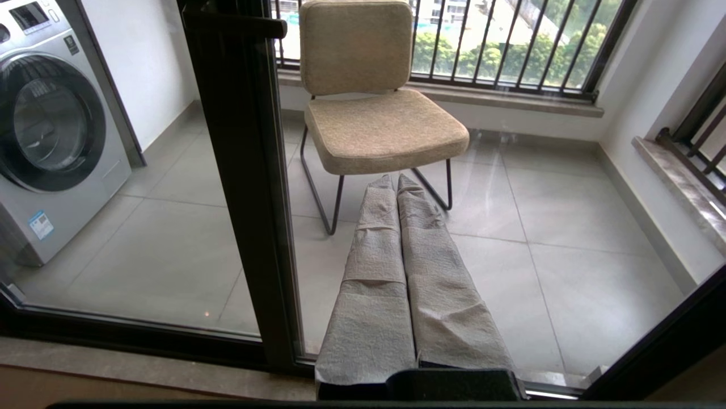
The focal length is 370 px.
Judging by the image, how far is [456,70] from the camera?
2122 mm

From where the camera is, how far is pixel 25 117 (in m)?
1.22

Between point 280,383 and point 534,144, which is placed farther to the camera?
point 534,144

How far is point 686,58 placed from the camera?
5.301ft

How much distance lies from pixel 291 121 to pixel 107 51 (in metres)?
0.96

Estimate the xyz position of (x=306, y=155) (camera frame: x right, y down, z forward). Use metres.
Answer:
(-0.348, -0.343, 2.054)

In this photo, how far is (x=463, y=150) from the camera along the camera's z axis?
5.032 feet

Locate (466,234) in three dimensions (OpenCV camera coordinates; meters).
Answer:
(0.442, 0.077, 1.691)

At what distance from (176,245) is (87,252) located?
35.3 cm

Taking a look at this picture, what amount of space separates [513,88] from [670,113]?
75.4 cm

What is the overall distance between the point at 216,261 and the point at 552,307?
52.80 inches

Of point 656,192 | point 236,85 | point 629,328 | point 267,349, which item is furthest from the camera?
point 656,192

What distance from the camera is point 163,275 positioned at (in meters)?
1.45

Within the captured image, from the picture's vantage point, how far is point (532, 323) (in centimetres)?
137.5

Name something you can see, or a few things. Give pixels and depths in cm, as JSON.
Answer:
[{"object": "chair", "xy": [374, 108], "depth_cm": 170.4}]

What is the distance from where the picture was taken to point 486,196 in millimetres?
1875

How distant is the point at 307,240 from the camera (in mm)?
1620

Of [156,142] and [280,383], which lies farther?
[156,142]
